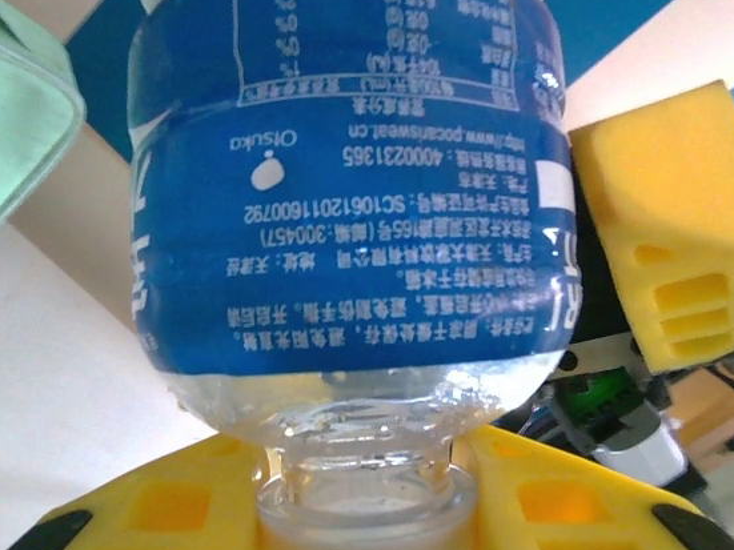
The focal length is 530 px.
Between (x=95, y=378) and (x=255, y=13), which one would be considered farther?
(x=95, y=378)

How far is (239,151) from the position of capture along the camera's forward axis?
63 mm

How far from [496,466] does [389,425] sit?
2.0 cm

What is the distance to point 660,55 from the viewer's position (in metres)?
0.571

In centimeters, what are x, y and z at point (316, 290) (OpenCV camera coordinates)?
(-0.6, 0.2, 6.1)

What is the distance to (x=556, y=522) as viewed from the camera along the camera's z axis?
0.208 ft

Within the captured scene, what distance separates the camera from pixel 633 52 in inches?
22.47

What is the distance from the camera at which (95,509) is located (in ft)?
0.212

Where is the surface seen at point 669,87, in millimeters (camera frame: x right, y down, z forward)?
(341, -212, 582)

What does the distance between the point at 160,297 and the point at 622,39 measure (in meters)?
0.642

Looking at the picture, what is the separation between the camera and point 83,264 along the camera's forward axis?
66.1 centimetres

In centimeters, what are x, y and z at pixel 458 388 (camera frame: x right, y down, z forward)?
(1.1, 1.4, 6.5)

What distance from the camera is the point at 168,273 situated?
0.219 feet

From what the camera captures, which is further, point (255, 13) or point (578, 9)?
point (578, 9)

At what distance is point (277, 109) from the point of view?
63 millimetres

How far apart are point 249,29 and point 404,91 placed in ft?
0.069

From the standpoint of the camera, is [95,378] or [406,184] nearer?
[406,184]

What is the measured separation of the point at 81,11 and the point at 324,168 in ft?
2.137

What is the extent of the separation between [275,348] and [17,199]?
1.723ft

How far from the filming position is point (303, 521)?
0.064 metres

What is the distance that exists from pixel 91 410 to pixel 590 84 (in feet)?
2.088
